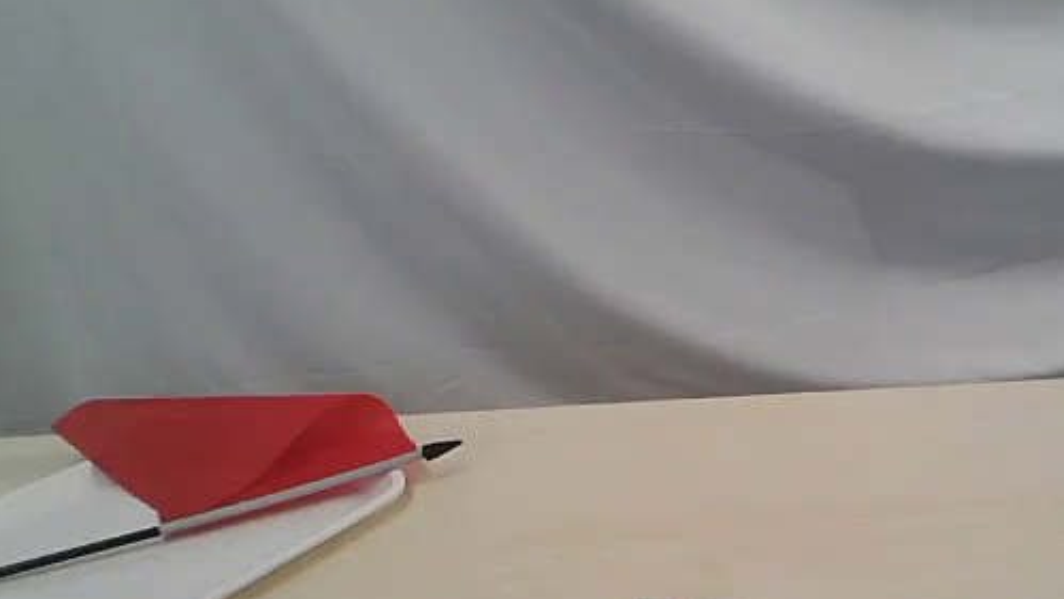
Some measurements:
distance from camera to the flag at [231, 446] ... 59.4 centimetres
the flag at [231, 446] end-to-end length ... 18.1 centimetres
